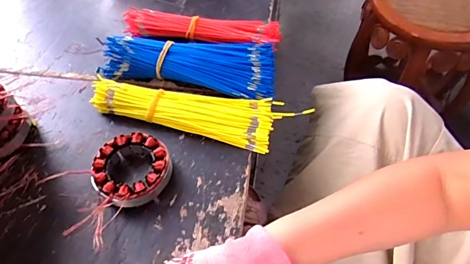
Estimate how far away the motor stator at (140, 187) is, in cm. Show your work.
Edges: (90, 168), (172, 168)
Real size ≈ 9.6 cm
Size in the image = 172 − 90 = 82 px
Focal length ≈ 380 px
Distance = focal length × real size ÷ size in the image = 380 × 9.6 ÷ 82 = 44.5 cm
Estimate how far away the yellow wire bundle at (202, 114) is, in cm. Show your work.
Edges: (91, 99), (314, 109)
Real size ≈ 29.4 cm
Size in the image = √((314 − 91)² + (109 − 99)²) = 223 px
Distance = focal length × real size ÷ size in the image = 380 × 29.4 ÷ 223 = 50.1 cm
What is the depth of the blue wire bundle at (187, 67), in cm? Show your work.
Edges: (98, 67), (275, 76)
Real size ≈ 25.3 cm
Size in the image = √((275 − 98)² + (76 − 67)²) = 177 px
Distance = focal length × real size ÷ size in the image = 380 × 25.3 ÷ 177 = 54.3 cm
